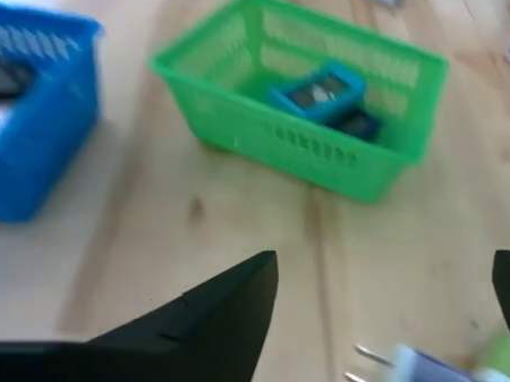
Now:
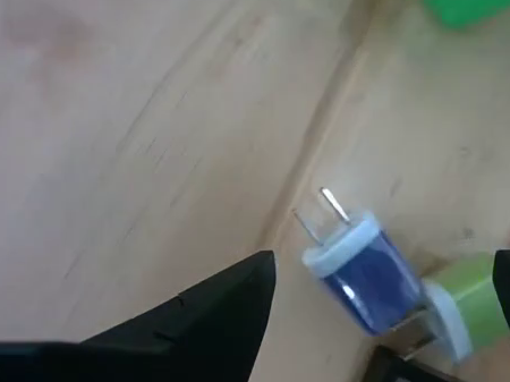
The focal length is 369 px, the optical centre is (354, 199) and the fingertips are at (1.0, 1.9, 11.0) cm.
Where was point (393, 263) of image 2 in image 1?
[443, 371]
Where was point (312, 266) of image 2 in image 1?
out of view
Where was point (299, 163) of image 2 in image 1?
[328, 340]
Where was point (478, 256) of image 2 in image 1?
[493, 337]
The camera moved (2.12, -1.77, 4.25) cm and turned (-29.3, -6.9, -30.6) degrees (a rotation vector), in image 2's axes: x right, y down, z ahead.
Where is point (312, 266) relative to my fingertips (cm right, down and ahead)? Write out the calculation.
Same point in image 1: out of view, so can't triangulate
Depth ~ 11.8 cm
Right of the camera = (x - centre x) * depth / focal length = (312 - 354) * 11.8 / 369 = -1.3 cm
Down from the camera = (y - centre y) * depth / focal length = (266 - 199) * 11.8 / 369 = 2.1 cm
Offset = (right, down, depth) - fingertips = (-1.3, 2.1, 11.8) - (1.0, 1.9, 11.0) = (-2.3, 0.2, 0.8) cm
Between the fingers? maybe
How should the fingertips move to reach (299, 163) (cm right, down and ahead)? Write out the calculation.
Same point in image 1: (328, 340)
Lens distortion: small
Without the rotation = (328, 340) rotated by (29.3, 6.9, 30.6) degrees = (356, 133)
Disparity in x = 356 - 299 = 57 px
Pixels from centre = 356 - 354 = 2 px
Depth = (focal length * move right - pixels from centre * move ahead) / disparity = (369 * 2.12 - 2 * 4.25) / 57 = (782.28 - 8.5) / 57 = 773.78 / 57 = 13.6 cm
Right of the camera = (x - centre x) * depth / focal length = (299 - 354) * 13.6 / 369 = -2.0 cm
Down from the camera = (y - centre y) * depth / focal length = (163 - 199) * 13.6 / 369 = -1.3 cm
Offset = (right, down, depth) - fingertips = (-2.0, -1.3, 13.6) - (1.0, 1.9, 11.0) = (-3.0, -3.2, 2.6) cm
Between the fingers? no
